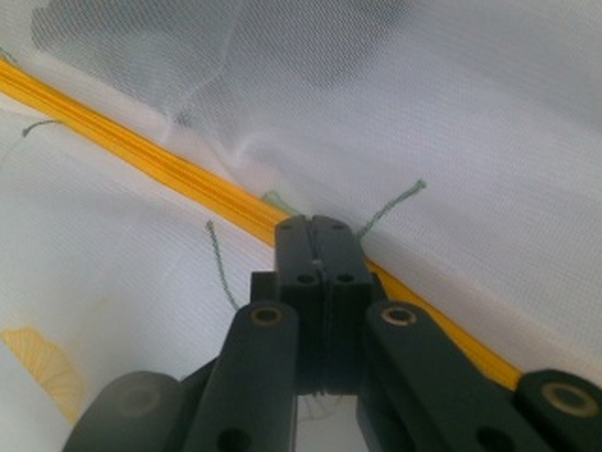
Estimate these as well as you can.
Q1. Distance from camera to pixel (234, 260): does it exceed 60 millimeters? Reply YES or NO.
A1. YES

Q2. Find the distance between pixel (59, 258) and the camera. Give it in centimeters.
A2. 15.9 centimeters

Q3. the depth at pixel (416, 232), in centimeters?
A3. 9.7 centimeters

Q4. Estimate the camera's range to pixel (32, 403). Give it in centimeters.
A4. 16.5 centimeters

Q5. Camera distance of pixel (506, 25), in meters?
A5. 0.124 meters

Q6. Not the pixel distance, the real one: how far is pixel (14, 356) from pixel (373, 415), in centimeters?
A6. 17.5 centimeters

